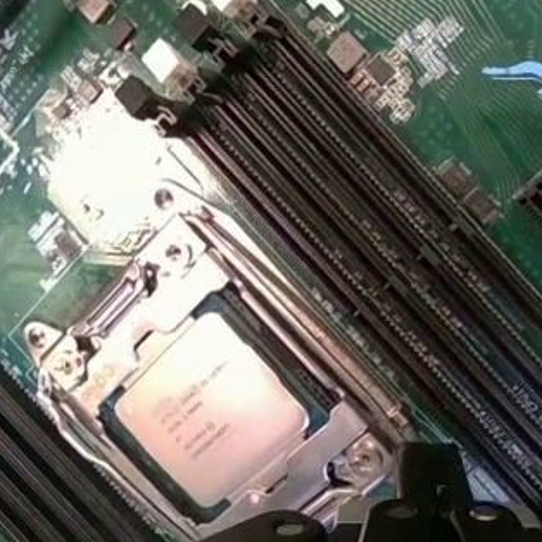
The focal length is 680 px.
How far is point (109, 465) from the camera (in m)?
0.186
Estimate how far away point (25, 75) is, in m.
0.172
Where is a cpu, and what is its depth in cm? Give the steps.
Location: (211, 408)
Opposite edges: (160, 360), (263, 467)
Apparent size = √((263 - 160)² + (467 - 360)²) = 149 px
Actual size ≈ 3.8 cm
Distance from the camera = focal length · actual size / apparent size = 680 · 3.8 / 149 = 17.3 cm
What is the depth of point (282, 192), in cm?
16.2
